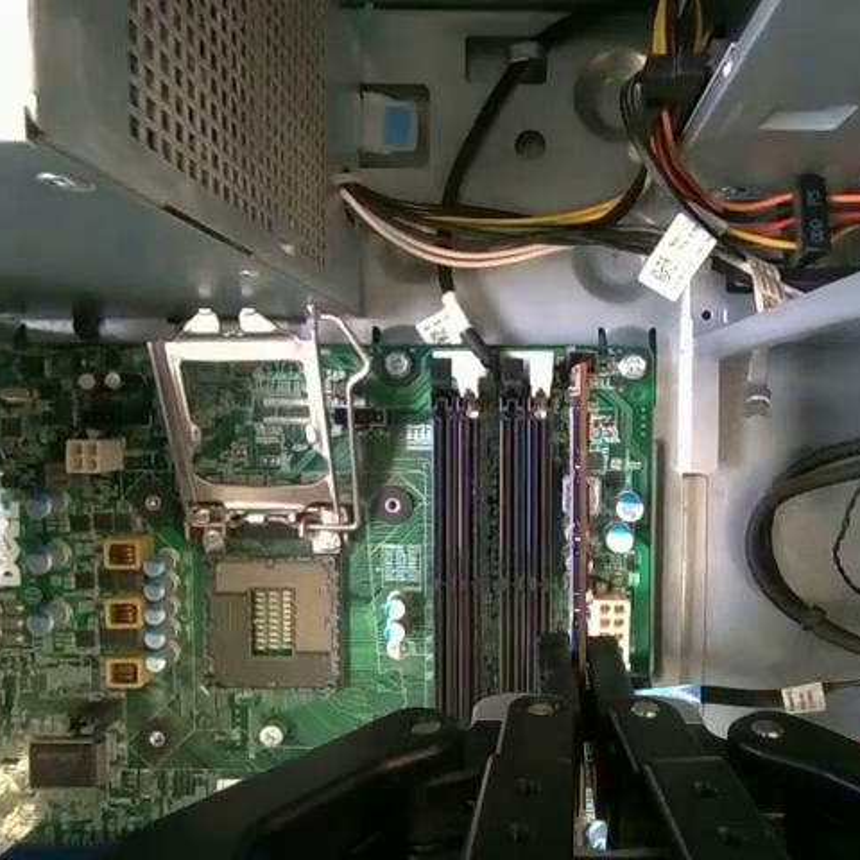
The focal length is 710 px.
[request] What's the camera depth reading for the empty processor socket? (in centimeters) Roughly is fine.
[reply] 22 centimetres.
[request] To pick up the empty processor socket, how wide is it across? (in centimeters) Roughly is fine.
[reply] 4 centimetres.
